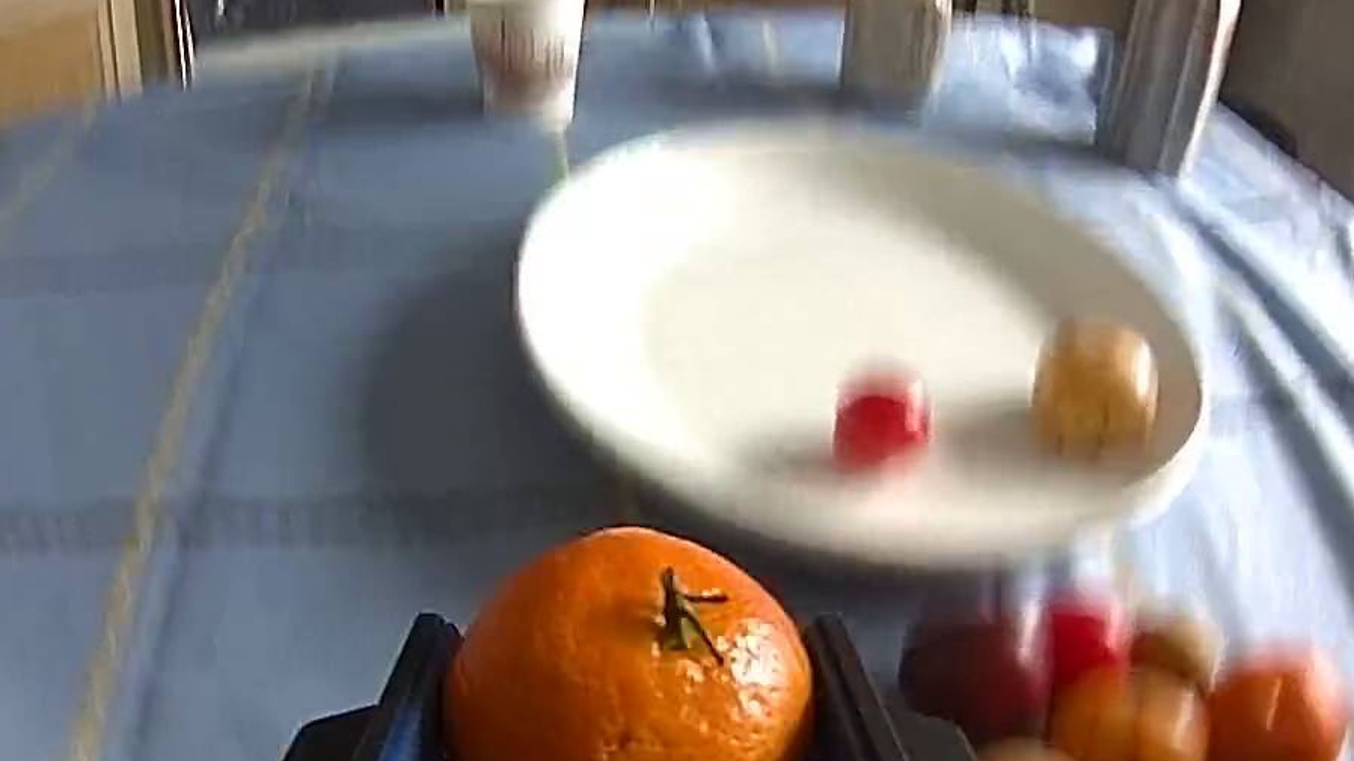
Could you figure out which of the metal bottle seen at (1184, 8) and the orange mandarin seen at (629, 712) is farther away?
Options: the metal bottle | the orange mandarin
the metal bottle
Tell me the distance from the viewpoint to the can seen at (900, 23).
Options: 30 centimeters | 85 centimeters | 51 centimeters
51 centimeters
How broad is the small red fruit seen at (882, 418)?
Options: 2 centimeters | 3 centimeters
3 centimeters
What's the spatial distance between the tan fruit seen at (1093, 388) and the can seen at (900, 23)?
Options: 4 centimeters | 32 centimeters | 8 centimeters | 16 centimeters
32 centimeters
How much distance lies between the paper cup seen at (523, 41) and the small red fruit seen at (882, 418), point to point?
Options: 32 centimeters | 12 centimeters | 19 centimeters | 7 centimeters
32 centimeters
